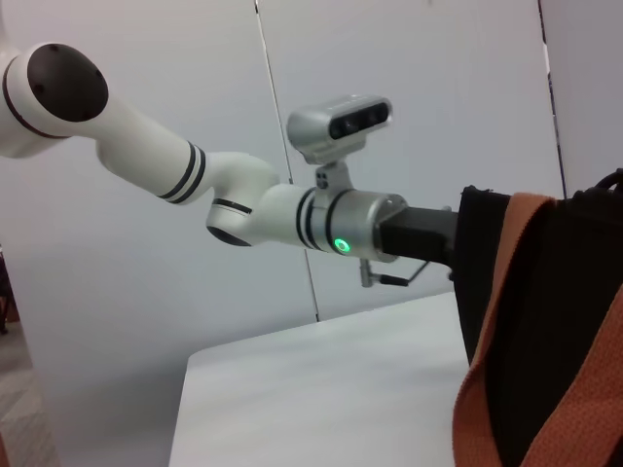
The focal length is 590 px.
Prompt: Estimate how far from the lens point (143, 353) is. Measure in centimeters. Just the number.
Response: 82.2

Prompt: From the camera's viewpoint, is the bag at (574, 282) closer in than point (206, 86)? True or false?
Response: True.

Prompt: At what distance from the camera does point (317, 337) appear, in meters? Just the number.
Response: 0.771

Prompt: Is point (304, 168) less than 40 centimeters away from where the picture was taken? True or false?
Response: False.

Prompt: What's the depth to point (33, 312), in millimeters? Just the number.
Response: 795

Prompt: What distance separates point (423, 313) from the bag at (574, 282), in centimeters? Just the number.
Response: 50.7

